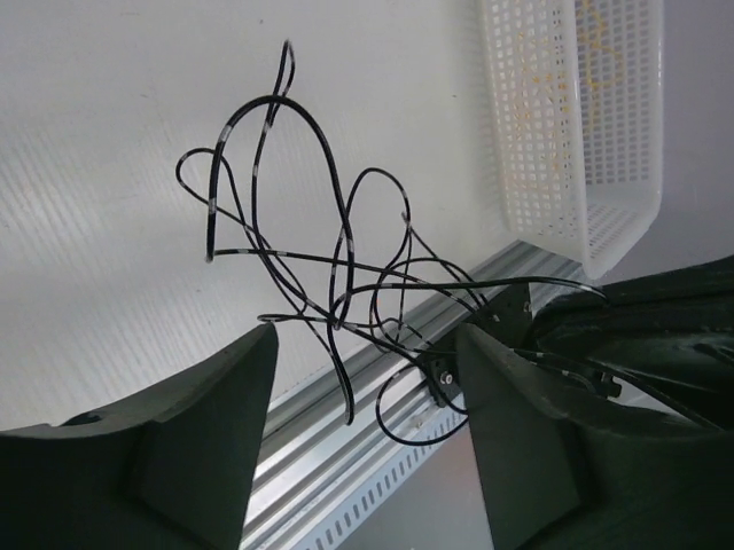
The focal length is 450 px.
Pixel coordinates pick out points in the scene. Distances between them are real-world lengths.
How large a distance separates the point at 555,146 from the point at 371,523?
410 mm

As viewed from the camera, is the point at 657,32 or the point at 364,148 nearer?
the point at 364,148

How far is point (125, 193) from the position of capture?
10.28 inches

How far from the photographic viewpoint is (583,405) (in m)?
0.081

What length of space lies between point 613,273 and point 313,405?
56.2cm

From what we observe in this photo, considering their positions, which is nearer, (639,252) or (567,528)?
(567,528)

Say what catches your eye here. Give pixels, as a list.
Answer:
- white mesh basket (574, 139)

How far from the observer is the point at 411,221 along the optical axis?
426 millimetres

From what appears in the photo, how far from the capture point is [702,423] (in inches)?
4.90

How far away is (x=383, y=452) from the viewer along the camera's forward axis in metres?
0.435

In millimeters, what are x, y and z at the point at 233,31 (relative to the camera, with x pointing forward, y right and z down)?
(293, -90, -165)

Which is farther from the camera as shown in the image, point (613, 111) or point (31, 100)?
point (613, 111)

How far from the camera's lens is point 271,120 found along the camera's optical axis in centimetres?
31.8

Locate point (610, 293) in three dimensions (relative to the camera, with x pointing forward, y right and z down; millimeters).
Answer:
(119, 64, 3)

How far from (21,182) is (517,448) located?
0.264 m

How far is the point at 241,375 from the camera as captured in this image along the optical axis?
0.365ft

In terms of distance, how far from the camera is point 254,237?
12.59 inches

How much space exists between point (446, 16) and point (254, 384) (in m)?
0.431
